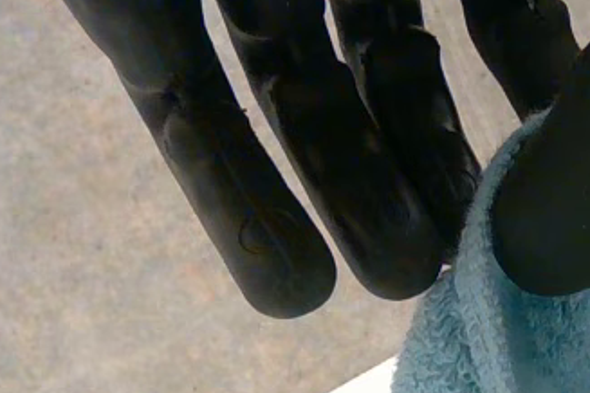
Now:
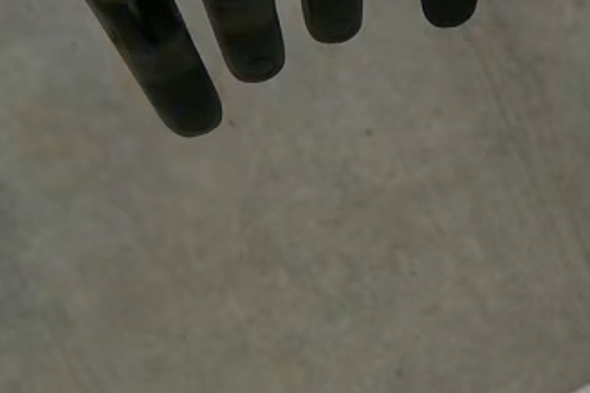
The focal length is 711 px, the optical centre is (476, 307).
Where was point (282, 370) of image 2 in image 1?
[204, 278]
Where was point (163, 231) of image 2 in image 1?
[69, 136]
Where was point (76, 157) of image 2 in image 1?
out of view
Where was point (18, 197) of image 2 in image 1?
out of view
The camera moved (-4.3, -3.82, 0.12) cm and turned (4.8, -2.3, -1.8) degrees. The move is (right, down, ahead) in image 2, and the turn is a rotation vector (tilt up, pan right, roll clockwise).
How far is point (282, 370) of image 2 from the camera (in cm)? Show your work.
Same point in image 1: (204, 278)
Lens distortion: small
Corrected for the turn = (204, 278) rotated by (-4.8, 2.3, 1.8) degrees = (236, 330)
Parallax in x = 236 - 282 = -46 px
Pixels from centre = 236 - 476 = -240 px
Depth = (focal length * move right - pixels from centre * move ahead) / parallax = (711 * (-4.3) - (-240) * 0.12) / (-46) = (-3057.3 - (-28.8)) / (-46) = -3028.5 / (-46) = 65.8 cm
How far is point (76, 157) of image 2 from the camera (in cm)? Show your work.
Same point in image 1: out of view, so can't triangulate
Estimated depth: about 60.3 cm
